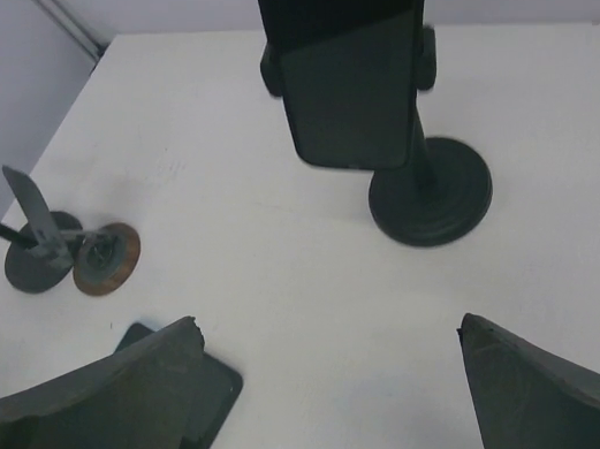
By how much, and which way, is the phone at (346,48) off to the side of the gripper? [centimetres]
0.6 cm right
How far should the end effector advance along its axis to be level with the phone at (346,48)? [centimetres]
13.9 cm
